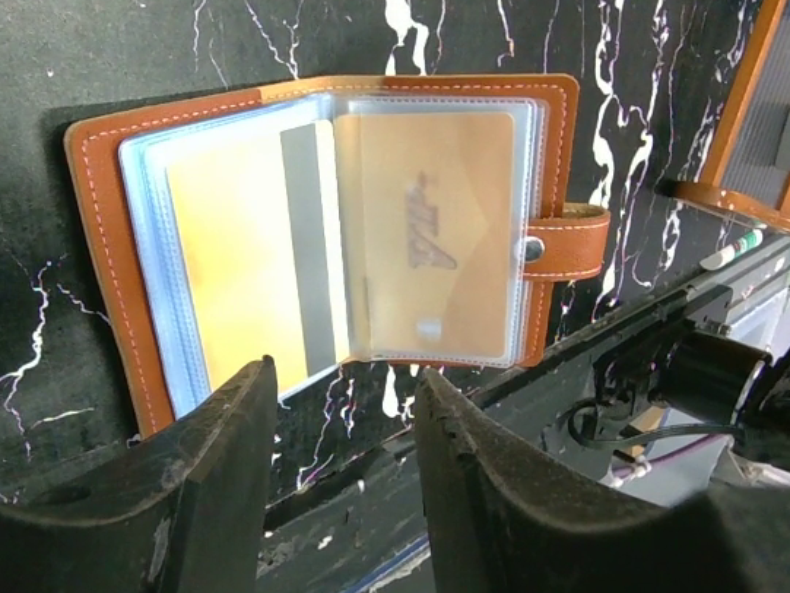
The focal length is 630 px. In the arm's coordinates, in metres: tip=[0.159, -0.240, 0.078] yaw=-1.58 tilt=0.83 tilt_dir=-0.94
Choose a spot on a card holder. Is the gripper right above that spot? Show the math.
Card holder: at (329, 224)
Spot straight below the gripper: (222, 304)
Gap right in the image ≈ 0.040 m
Gap up in the image ≈ 0.017 m
Image right, in the arm's axes = (cos(yaw), sin(yaw)) = (cos(-1.58), sin(-1.58)) = (-0.009, -1.000)
Image up, in the arm's axes = (-sin(yaw), cos(yaw)) = (1.000, -0.009)
Move = gap right × image right + gap up × image up = 0.040 × (-0.009, -1.000) + 0.017 × (1.000, -0.009) = (0.017, -0.040) m
Goal = tip + move = (0.159, -0.240) + (0.017, -0.040) = (0.176, -0.280) m
Length of the move = √(0.017² + (-0.040)²) = 0.043 m
Lined up (within 0.02 m)? 0.043 ≥ 0.02, so no
